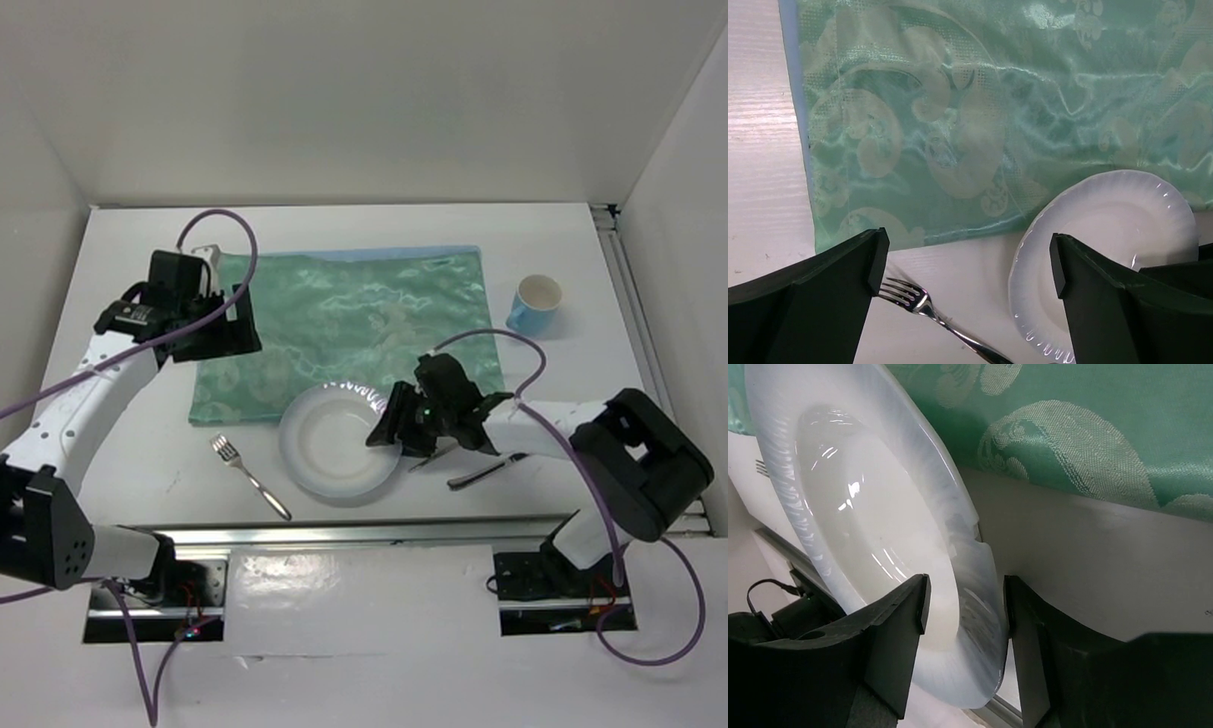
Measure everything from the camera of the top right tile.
**Estimate the straight-line distance from the gripper tips to the fork near (942,325). Measure in mm.**
The Euclidean distance from the gripper fingertips to the fork near (942,325) is 212 mm.

